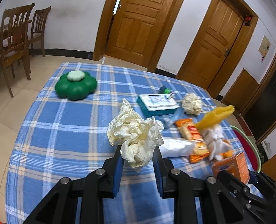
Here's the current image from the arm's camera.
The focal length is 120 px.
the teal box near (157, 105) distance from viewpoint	24.9 centimeters.
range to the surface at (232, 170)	10.8 centimeters.
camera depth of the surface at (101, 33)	140.0 centimeters.
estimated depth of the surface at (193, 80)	206.7 centimeters.
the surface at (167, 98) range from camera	28.1 centimeters.
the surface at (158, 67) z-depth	173.7 centimeters.
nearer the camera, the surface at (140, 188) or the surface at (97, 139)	The surface at (140, 188).
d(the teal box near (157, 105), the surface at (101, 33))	169.3 centimeters.
